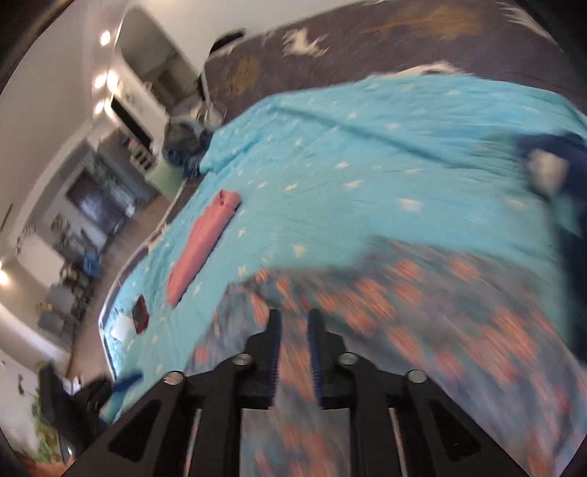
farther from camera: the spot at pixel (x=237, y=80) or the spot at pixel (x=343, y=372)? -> The spot at pixel (x=237, y=80).
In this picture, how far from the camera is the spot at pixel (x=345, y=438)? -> About 12 centimetres.
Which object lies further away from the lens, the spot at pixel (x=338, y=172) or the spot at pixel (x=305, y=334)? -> The spot at pixel (x=338, y=172).
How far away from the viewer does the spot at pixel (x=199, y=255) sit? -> About 41 centimetres.
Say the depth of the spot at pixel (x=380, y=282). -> About 19 centimetres.
